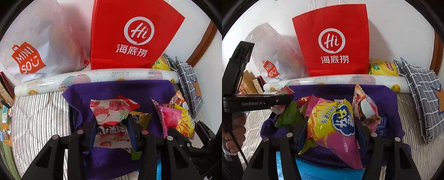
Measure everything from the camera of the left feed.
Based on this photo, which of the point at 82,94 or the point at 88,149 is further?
the point at 82,94

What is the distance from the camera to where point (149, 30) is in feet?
0.522

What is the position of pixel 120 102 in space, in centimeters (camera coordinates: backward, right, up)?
(-11.5, 1.1, -1.1)

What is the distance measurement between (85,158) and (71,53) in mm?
240

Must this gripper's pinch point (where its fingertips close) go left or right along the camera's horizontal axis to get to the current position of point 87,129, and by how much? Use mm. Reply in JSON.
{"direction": "left", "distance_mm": 26}

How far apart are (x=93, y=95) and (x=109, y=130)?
0.122m

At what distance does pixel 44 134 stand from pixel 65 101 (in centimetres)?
10.3

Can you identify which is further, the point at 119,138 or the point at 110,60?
the point at 110,60

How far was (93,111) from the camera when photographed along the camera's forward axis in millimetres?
108

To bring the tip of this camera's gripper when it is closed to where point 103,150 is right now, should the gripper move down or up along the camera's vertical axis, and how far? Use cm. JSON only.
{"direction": "down", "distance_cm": 8.3}

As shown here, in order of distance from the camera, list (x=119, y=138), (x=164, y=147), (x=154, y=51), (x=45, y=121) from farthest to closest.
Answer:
(x=154, y=51) > (x=45, y=121) > (x=119, y=138) > (x=164, y=147)

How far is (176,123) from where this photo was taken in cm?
10.8

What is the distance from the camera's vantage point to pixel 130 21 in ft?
0.458

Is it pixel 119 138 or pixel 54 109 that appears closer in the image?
pixel 119 138

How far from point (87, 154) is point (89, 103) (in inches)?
4.68

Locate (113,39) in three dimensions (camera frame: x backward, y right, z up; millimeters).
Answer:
(-180, 1, 134)

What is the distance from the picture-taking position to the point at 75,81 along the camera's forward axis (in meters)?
0.182

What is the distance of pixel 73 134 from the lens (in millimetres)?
72

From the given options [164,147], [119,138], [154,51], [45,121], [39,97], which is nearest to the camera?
[164,147]

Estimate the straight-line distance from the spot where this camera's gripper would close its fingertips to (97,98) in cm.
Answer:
8.9

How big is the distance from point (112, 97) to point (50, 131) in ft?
0.589

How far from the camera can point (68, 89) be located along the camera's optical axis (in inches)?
6.64

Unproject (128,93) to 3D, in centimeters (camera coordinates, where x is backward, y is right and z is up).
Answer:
(-23.6, 4.5, 0.1)

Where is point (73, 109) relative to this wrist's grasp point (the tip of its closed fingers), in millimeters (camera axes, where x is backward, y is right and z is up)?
(-29, -79, 4)

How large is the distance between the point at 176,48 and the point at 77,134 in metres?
0.574

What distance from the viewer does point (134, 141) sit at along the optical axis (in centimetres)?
7.2

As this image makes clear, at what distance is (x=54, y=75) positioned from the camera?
0.174 meters
